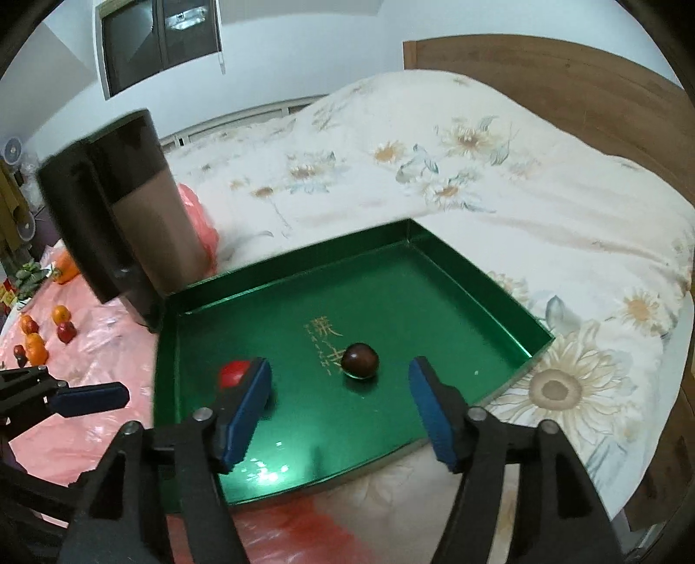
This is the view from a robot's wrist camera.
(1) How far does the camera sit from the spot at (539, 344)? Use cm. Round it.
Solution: It's roughly 17 cm from the lens.
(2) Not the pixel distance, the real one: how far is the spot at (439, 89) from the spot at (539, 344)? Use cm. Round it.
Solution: The distance is about 75 cm.
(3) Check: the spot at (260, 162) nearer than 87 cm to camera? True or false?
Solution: True
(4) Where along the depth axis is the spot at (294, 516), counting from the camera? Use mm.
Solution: Close to 114 mm.
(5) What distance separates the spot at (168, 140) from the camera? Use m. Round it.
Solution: It's roughly 1.41 m from the lens.
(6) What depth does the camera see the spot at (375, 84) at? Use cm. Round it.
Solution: It's roughly 71 cm from the lens.
